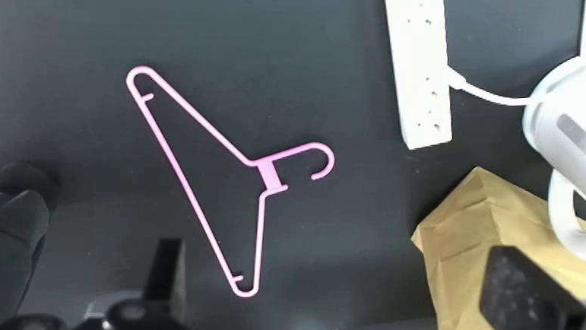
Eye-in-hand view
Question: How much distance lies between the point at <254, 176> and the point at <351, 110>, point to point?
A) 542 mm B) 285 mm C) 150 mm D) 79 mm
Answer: C)

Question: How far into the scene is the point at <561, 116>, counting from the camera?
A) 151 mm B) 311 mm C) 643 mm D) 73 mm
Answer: C)

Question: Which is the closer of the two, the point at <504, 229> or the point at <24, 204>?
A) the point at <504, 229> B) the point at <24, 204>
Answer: B)

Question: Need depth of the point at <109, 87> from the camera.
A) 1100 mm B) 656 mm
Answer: B)

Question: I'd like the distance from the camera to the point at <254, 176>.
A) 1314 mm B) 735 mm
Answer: B)

